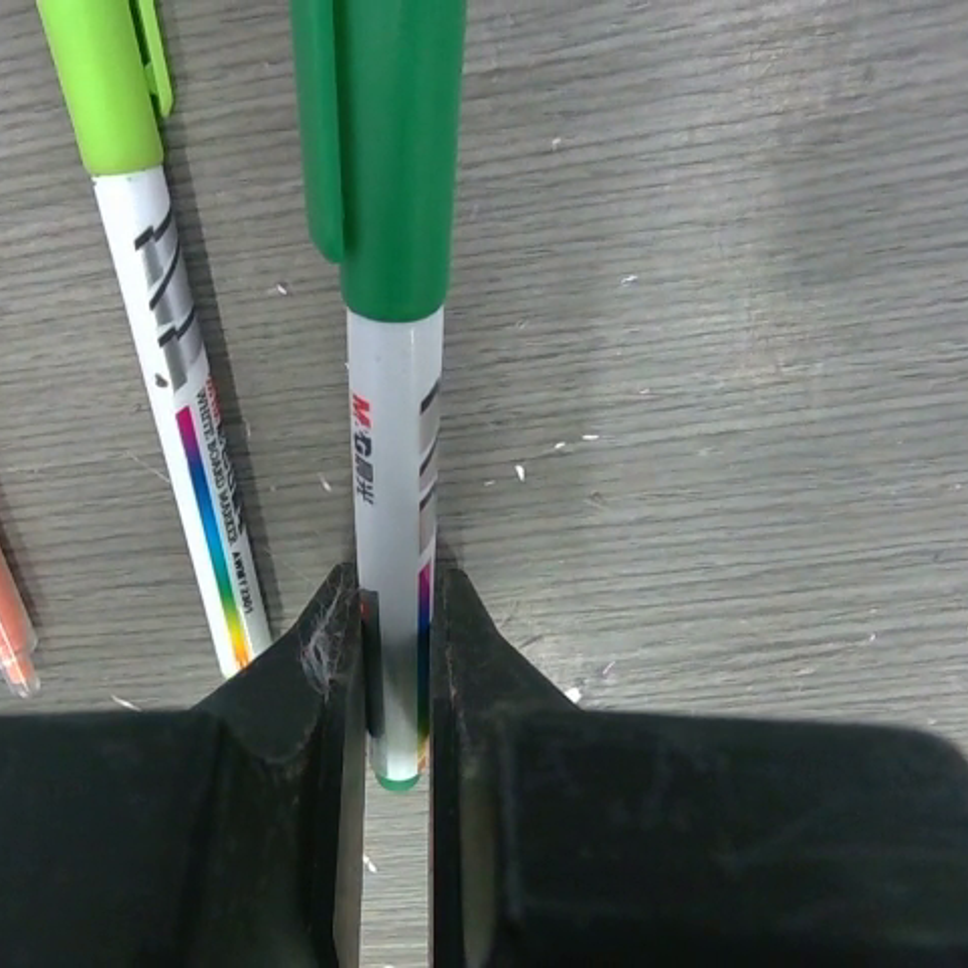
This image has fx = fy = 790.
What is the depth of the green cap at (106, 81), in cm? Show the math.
Actual size ≈ 1.4 cm
Opposite edges: (64, 91), (166, 69)
Apparent size = √((166 − 64)² + (91 − 69)²) = 104 px
Distance = focal length × actual size / apparent size = 790 × 1.4 / 104 = 10.6 cm
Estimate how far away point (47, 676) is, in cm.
16.9
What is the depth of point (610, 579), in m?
0.149
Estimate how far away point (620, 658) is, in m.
0.159
